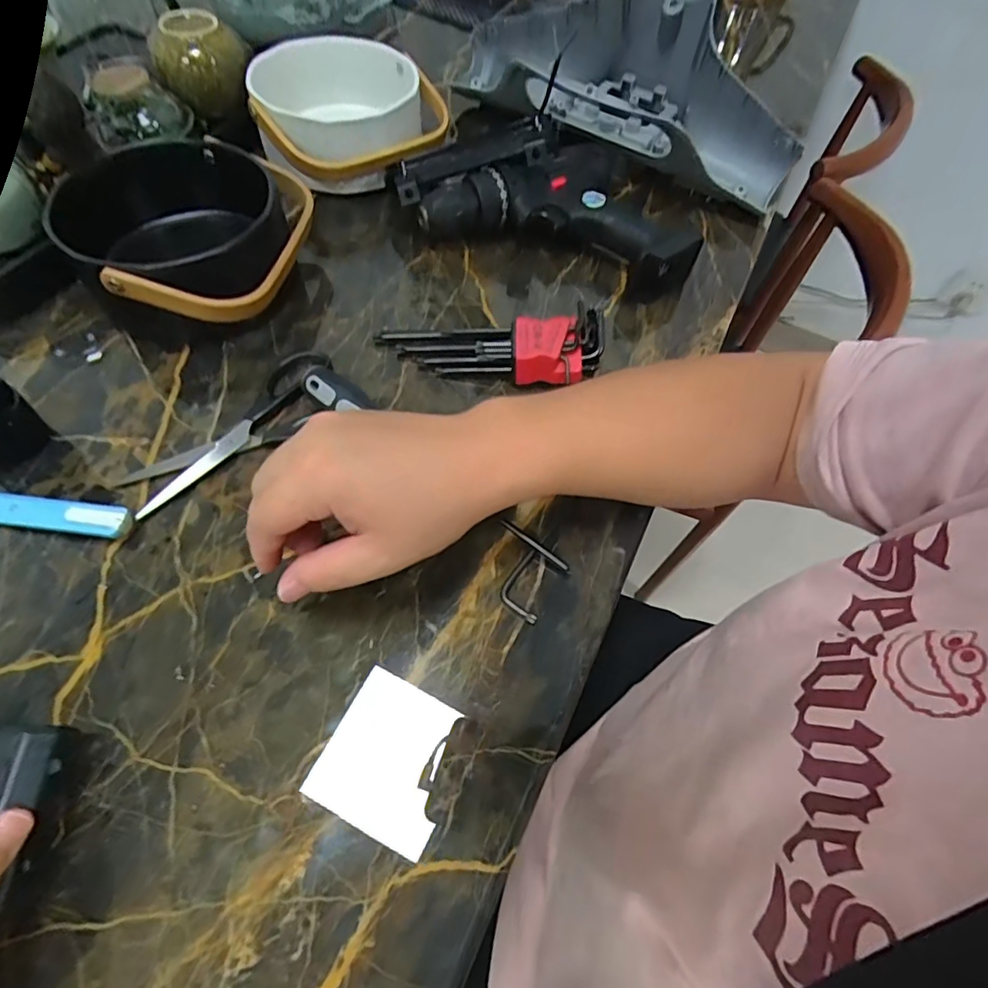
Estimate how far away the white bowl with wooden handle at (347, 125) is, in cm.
50.1
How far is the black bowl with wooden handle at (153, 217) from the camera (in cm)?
40.6
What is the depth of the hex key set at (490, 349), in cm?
39.6
